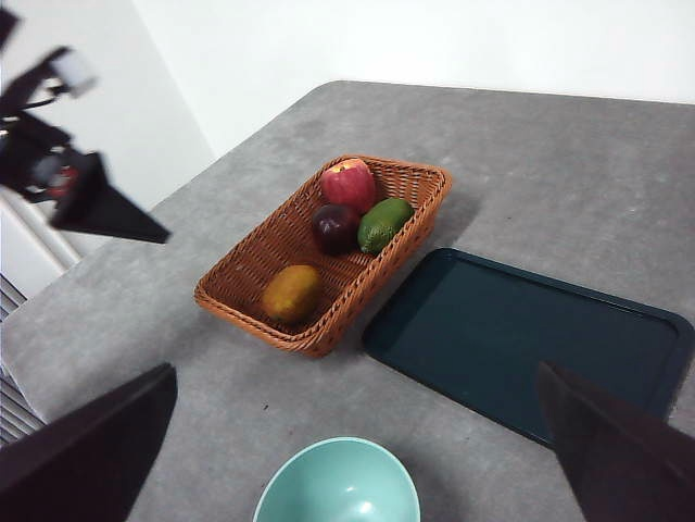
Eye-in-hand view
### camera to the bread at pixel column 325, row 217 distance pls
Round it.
I'd need a view that shows the bread, and this one doesn't.

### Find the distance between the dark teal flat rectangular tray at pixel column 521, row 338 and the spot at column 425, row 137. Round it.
Around 42 cm

